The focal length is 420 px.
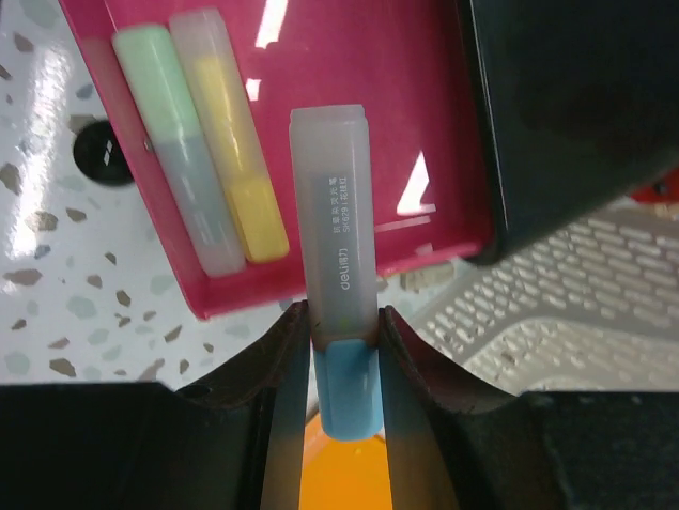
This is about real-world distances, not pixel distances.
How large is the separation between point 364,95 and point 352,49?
21 millimetres

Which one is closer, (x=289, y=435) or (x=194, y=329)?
(x=289, y=435)

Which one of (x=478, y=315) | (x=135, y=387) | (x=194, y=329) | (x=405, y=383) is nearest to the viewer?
(x=135, y=387)

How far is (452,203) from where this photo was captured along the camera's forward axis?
0.22 m

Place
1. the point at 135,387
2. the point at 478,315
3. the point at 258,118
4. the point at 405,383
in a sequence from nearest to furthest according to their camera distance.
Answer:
1. the point at 135,387
2. the point at 405,383
3. the point at 258,118
4. the point at 478,315

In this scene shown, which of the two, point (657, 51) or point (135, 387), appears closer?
point (135, 387)

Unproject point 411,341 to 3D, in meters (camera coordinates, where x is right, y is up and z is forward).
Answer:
(0.018, -0.021, 0.104)

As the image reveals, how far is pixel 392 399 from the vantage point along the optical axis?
0.09 m

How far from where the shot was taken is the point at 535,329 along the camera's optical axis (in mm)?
343

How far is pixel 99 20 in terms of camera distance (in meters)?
0.17

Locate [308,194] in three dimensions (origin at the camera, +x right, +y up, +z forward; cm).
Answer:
(-0.9, 1.7, 12.1)

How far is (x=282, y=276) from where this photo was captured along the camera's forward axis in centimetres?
22.5

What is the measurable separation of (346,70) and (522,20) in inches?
3.07

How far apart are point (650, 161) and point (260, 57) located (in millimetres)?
203

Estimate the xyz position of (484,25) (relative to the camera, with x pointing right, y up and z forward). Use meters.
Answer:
(0.054, 0.086, 0.156)

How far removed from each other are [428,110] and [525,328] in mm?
228

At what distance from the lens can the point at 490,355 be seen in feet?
1.17

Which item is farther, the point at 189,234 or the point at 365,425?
the point at 189,234

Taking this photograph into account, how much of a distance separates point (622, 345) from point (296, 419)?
0.29 metres

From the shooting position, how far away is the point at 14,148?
0.27 m

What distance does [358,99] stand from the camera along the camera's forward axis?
206 mm

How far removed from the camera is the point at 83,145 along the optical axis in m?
0.18

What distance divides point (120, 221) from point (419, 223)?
0.21 m
